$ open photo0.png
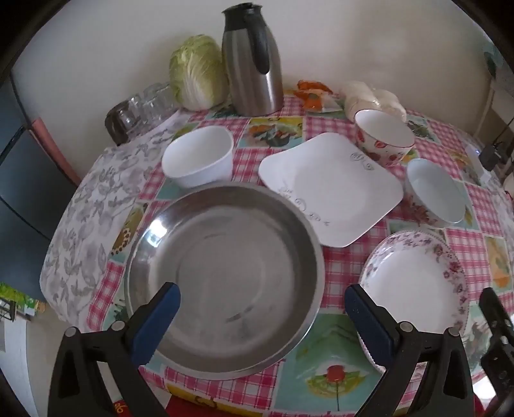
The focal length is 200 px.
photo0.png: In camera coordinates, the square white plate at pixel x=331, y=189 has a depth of 26.4cm.
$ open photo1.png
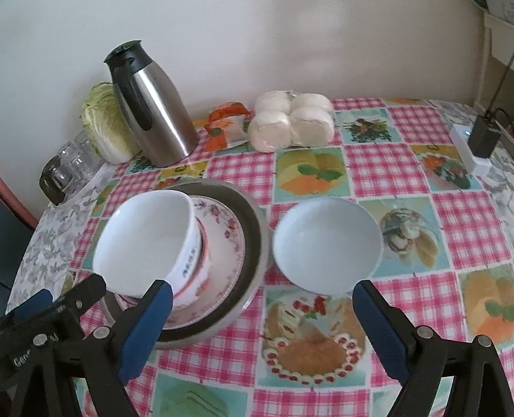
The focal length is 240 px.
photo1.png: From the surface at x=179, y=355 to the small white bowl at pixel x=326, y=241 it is 22.6cm.
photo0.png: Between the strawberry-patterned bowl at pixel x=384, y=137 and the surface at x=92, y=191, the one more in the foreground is the strawberry-patterned bowl at pixel x=384, y=137.
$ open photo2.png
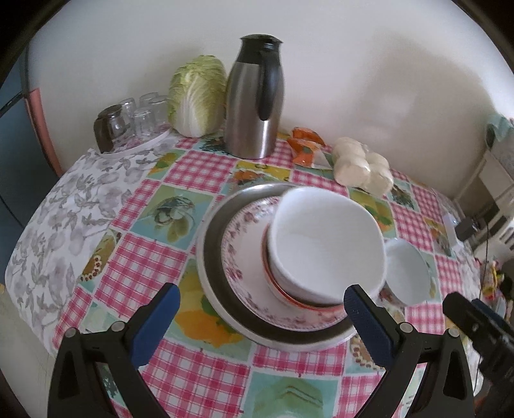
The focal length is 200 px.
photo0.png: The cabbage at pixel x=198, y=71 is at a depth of 32.7cm.
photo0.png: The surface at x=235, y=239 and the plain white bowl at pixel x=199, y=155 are 17.5cm apart.
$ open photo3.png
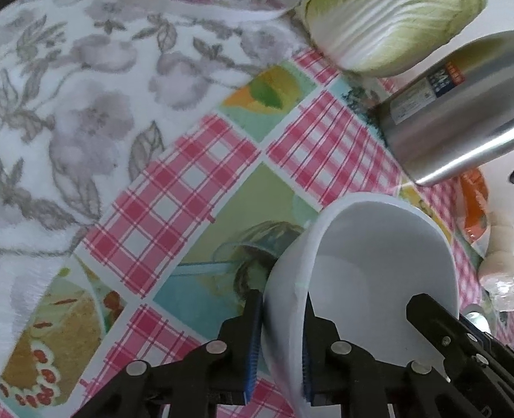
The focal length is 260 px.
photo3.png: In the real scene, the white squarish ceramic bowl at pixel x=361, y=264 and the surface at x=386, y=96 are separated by 27.0cm, point to point.
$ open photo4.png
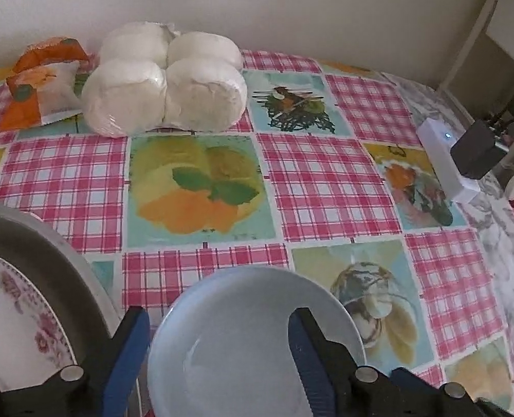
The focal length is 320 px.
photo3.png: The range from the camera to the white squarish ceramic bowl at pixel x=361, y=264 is 15.1cm.
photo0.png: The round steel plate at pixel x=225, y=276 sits 22.6cm from the camera.
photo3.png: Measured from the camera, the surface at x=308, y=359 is 7.2cm away.
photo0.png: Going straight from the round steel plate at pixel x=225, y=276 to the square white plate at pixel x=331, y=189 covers 18.4cm.
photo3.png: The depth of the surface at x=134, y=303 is 12.4cm.
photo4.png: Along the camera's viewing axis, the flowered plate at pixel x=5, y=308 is 13.4cm out.
